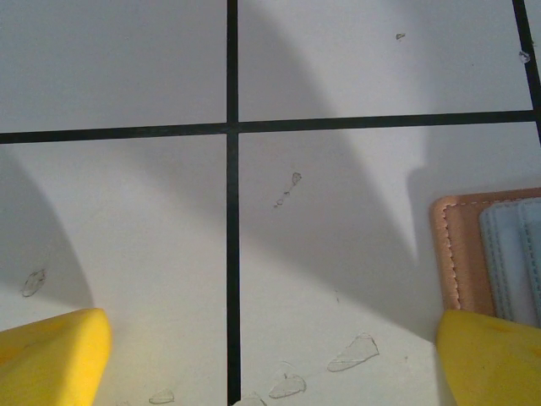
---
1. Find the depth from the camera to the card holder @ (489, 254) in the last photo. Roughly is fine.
About 9cm.
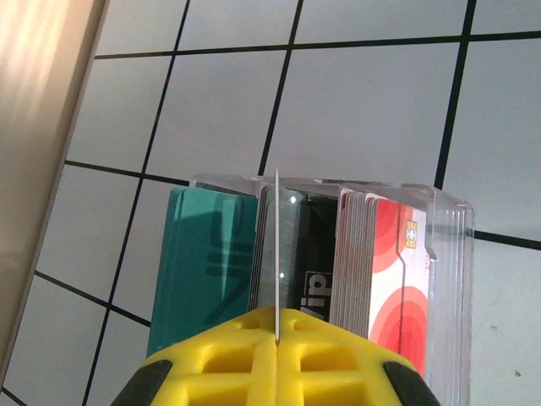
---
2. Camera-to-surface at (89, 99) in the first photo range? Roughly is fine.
About 11cm.
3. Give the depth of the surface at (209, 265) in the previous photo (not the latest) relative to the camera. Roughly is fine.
About 10cm.
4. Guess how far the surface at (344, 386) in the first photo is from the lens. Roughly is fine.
About 9cm.
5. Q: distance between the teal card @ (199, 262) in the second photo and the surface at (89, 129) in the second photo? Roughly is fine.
About 21cm.
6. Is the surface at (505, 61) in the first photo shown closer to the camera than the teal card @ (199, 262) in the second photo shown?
Yes.
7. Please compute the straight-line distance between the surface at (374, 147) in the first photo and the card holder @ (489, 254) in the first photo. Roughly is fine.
About 4cm.
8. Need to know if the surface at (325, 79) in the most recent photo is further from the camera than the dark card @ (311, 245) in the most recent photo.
Yes.
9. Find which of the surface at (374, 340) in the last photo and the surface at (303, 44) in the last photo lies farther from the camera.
The surface at (303, 44) in the last photo.
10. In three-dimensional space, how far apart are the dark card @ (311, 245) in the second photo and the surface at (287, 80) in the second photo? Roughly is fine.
About 12cm.
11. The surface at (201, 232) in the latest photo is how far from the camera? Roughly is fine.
About 15cm.
